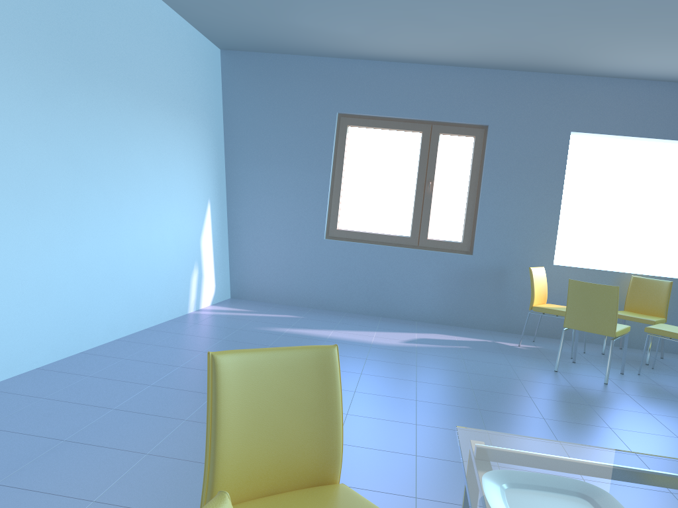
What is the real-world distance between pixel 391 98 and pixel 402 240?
140cm

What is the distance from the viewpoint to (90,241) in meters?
3.57

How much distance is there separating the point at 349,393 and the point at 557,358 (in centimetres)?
187

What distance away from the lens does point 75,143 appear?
3.36 meters

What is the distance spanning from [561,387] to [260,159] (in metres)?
3.55

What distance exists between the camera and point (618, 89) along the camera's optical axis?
5445 millimetres

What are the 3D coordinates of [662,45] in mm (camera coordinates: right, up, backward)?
(2424, 1565, -4400)

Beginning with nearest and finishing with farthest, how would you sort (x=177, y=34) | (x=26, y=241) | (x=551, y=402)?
(x=26, y=241) → (x=551, y=402) → (x=177, y=34)

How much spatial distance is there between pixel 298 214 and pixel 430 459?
3.70m

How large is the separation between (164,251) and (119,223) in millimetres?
700

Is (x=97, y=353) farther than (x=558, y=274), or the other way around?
(x=558, y=274)

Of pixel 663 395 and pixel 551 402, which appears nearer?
pixel 551 402

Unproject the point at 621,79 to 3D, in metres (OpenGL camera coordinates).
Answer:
(2.61, 1.62, -5.44)

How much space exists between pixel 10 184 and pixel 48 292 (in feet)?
2.18

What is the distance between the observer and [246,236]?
6.00 meters

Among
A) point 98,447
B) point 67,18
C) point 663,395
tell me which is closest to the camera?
point 98,447

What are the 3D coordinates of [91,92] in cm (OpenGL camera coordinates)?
(-149, 97, -353)

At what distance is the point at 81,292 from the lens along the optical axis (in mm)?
3532

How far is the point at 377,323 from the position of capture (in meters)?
5.50

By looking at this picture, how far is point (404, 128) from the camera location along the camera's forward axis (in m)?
5.78

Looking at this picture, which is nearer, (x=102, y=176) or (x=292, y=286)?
(x=102, y=176)

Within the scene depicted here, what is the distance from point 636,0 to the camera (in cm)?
363

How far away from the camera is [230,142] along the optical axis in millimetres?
5961
